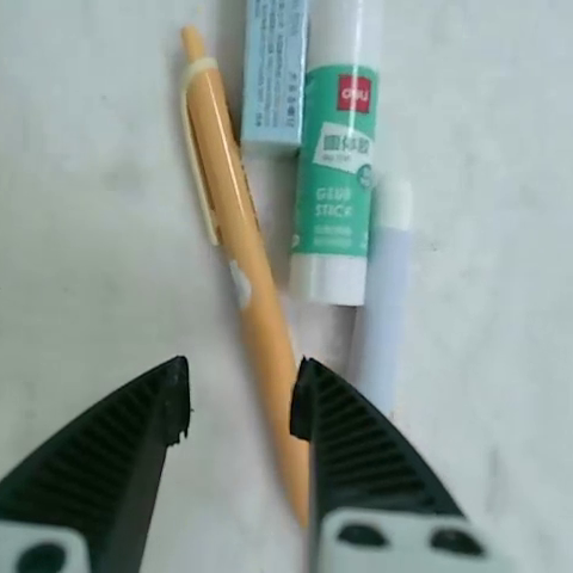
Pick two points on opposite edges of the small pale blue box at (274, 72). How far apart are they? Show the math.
Physical span ≈ 1.5 cm
Endpoints: (244, 71), (305, 74)
Apparent span = √((305 − 244)² + (74 − 71)²) = 61 px
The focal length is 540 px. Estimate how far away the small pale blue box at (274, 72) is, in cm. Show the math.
Distance = focal length × physical span ÷ apparent span = 540 × 1.5 ÷ 61 = 13.3 cm
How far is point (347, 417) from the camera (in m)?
0.109
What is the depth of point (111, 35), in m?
0.147
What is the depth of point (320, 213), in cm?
13.3
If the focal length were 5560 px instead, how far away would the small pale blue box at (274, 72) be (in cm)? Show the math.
Distance = focal length × physical span ÷ apparent span = 5560 × 1.5 ÷ 61 = 136.7 cm
